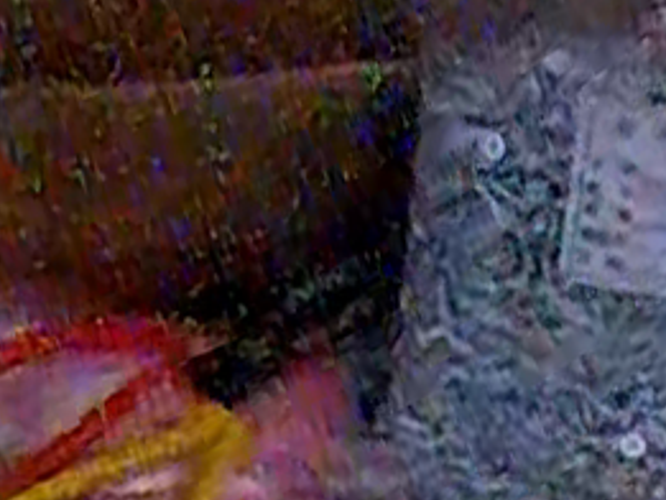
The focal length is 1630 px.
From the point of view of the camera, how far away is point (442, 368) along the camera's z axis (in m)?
0.452

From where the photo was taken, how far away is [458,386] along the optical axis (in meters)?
0.452

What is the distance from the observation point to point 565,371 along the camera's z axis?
1.439 ft

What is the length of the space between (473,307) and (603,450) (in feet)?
0.171

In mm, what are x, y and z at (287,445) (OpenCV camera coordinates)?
(-13, 55, 459)

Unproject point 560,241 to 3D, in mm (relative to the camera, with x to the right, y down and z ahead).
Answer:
(59, -2, 423)

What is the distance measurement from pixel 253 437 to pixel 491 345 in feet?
0.240

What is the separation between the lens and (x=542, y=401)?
1.452 feet

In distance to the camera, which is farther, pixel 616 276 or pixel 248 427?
pixel 248 427

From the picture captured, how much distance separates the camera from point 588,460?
443 millimetres

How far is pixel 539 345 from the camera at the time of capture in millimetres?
438

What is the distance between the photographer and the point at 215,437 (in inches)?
18.63

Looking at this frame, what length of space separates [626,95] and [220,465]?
0.511 feet

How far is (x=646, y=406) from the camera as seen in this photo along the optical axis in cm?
43.7

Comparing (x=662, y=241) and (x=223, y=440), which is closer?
(x=662, y=241)

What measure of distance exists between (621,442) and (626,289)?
0.044 meters

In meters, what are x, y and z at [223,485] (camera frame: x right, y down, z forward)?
(-0.031, 0.066, 0.459)

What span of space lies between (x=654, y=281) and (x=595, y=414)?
4.1 cm

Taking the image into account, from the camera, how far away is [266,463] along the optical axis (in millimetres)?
455

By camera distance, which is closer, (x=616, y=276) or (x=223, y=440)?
(x=616, y=276)

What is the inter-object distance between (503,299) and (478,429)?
3.8cm
